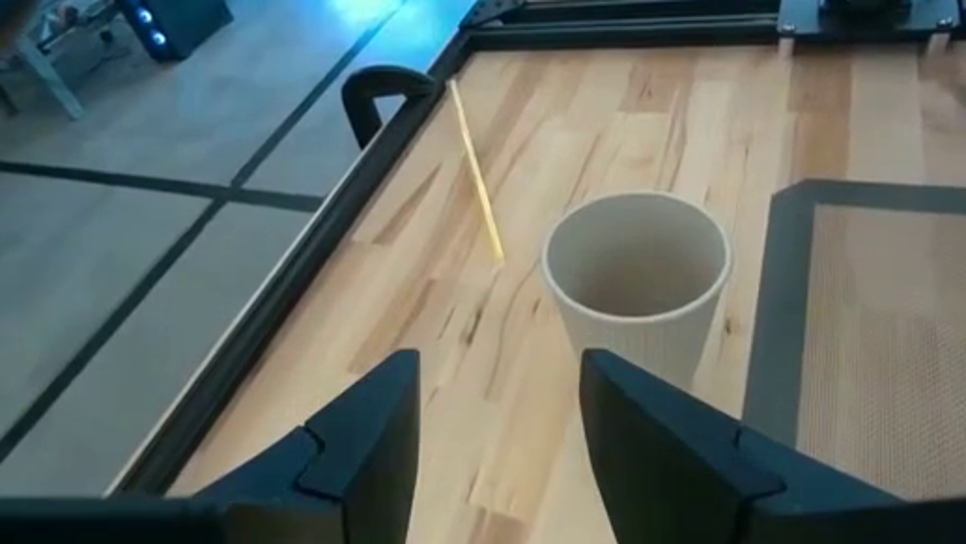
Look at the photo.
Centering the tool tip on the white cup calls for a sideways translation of 8.8 cm to the right.
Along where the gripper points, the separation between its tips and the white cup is 20.7 cm.
